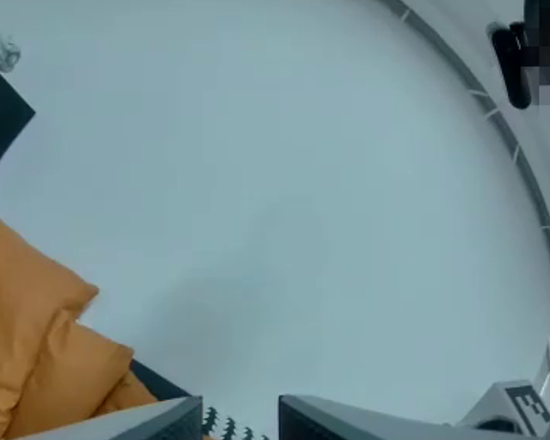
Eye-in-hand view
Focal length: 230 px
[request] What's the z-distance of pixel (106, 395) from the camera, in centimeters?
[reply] 33.2
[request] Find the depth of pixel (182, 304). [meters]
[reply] 0.583
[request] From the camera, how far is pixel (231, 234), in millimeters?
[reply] 677
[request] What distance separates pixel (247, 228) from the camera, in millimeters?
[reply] 696
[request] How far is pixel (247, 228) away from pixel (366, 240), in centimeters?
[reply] 42.7
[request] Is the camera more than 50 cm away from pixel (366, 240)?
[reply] Yes
